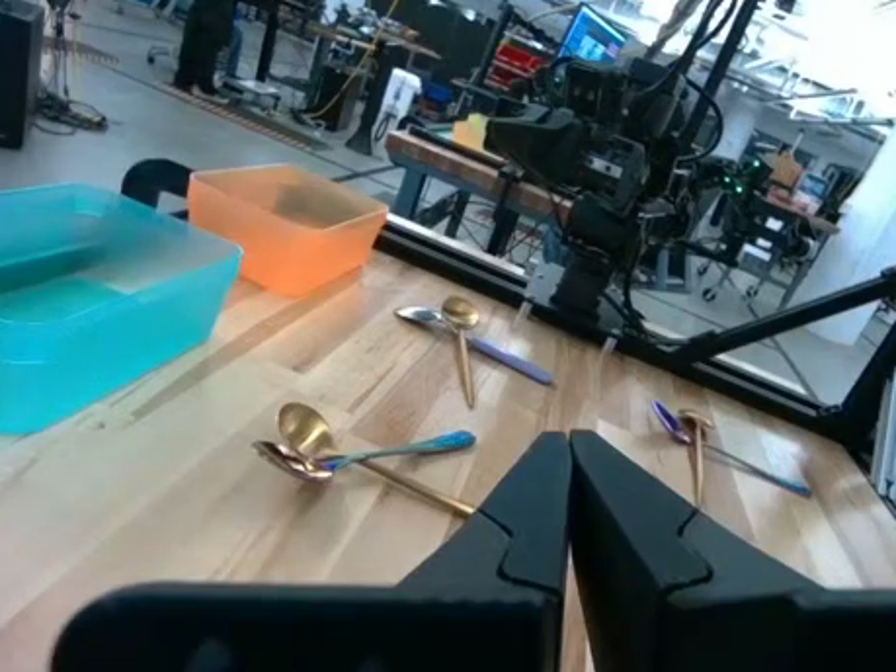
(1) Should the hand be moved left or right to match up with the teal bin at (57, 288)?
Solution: Left.
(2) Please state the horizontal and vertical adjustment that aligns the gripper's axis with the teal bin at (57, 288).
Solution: 12.6 inches left / 1.9 inches down.
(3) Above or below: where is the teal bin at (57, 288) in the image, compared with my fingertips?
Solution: Above.
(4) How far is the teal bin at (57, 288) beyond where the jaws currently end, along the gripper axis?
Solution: 12.3 inches.
